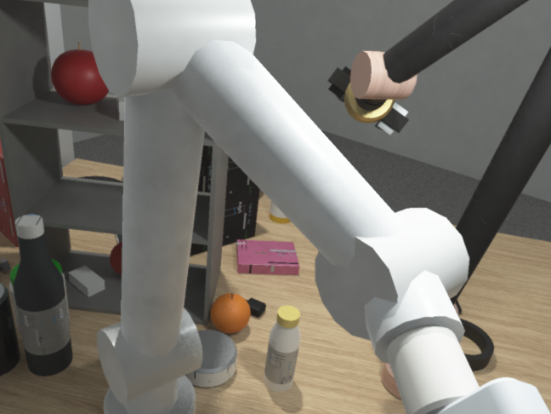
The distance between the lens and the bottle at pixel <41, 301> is 590mm.
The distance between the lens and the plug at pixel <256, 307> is 803mm.
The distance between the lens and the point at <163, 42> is 313mm.
